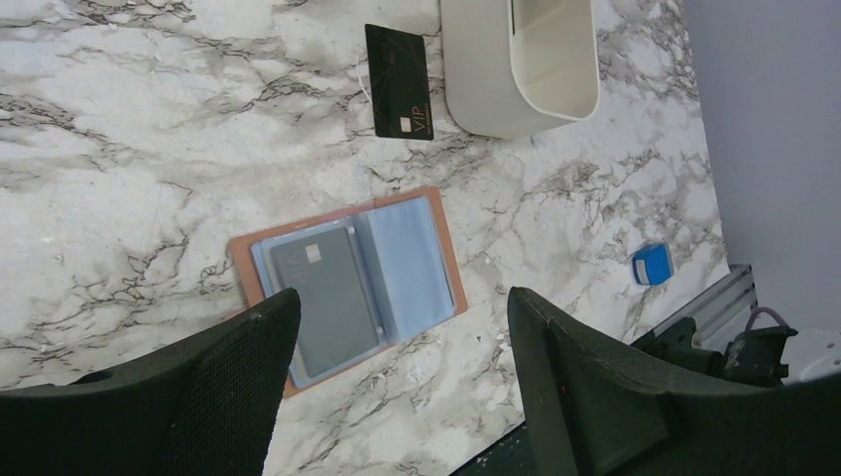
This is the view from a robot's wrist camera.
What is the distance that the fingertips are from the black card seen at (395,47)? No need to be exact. approximately 10 inches
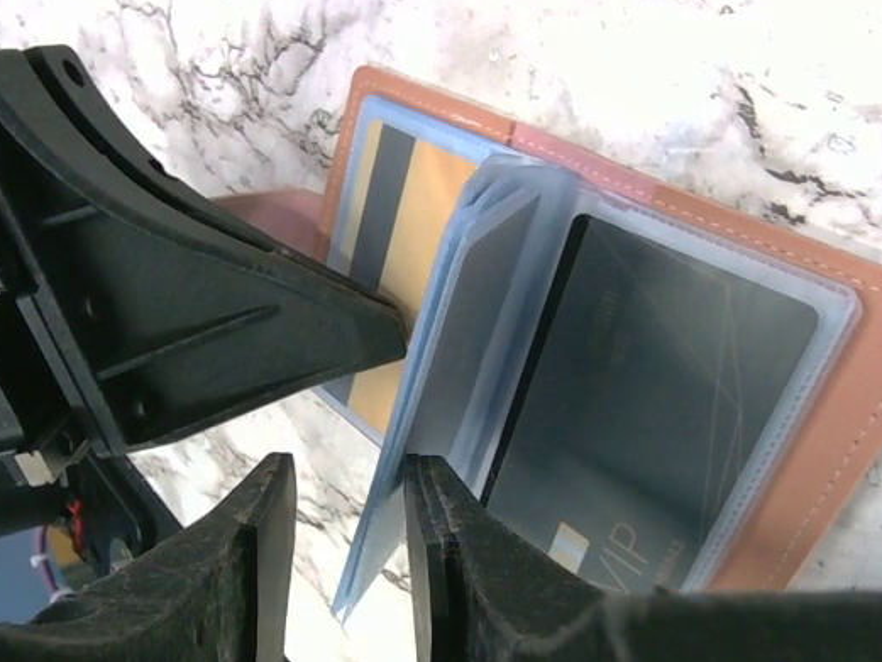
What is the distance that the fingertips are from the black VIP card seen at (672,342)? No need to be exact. approximately 3 inches
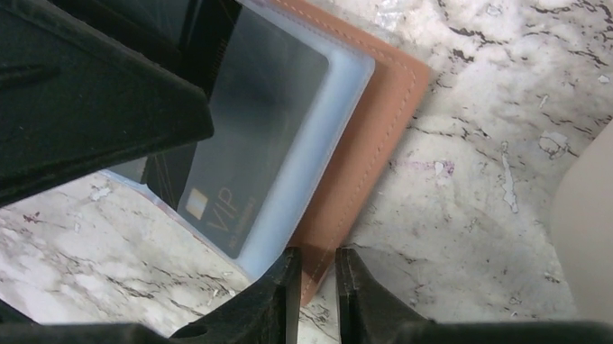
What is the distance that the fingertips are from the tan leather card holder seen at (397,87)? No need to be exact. approximately 3 inches
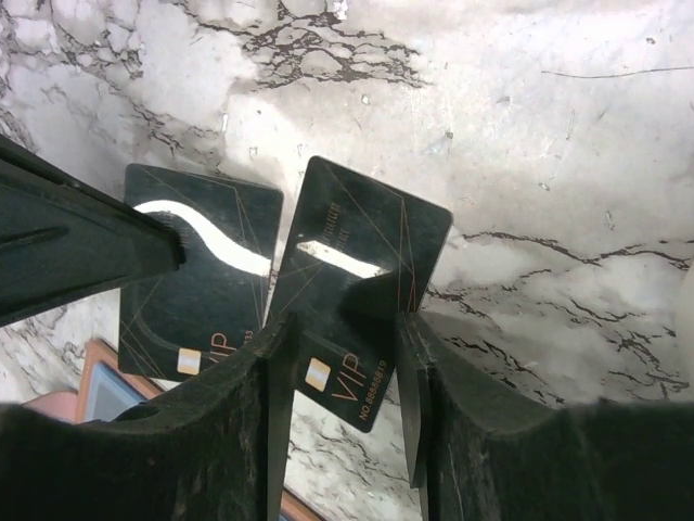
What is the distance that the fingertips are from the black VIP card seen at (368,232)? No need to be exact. approximately 1 inch
